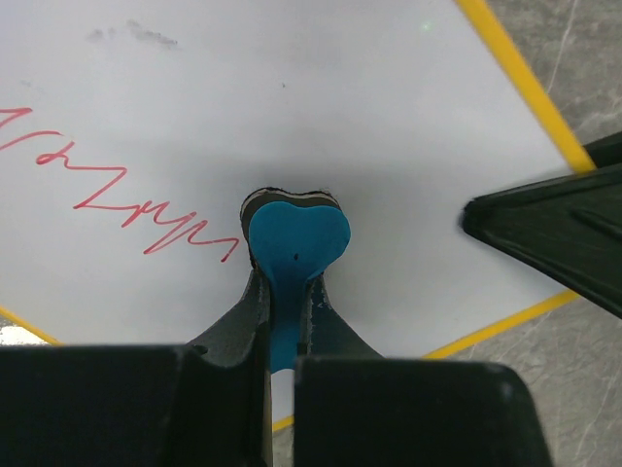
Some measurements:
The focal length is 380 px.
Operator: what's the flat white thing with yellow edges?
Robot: a whiteboard
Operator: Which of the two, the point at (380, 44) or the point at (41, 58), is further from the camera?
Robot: point at (41, 58)
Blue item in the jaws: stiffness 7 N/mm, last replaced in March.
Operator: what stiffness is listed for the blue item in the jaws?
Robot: Its listed stiffness is 7 N/mm.
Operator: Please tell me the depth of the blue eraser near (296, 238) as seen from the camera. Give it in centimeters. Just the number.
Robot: 12.8
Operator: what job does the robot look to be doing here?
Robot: wiping marker off a whiteboard
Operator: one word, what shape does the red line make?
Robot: zigzag
